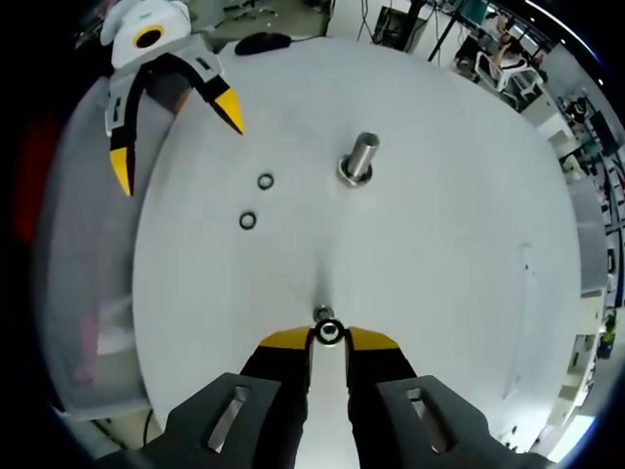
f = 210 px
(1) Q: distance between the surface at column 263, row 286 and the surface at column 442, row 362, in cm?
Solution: 22.5 centimetres
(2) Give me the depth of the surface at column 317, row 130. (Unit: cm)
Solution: 23.0 centimetres
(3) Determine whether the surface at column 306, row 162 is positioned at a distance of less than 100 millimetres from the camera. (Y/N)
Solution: N
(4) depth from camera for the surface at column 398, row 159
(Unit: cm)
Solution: 23.0 centimetres
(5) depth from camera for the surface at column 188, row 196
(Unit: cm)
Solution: 20.2 centimetres
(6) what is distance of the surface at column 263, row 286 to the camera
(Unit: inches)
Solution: 7.4 inches
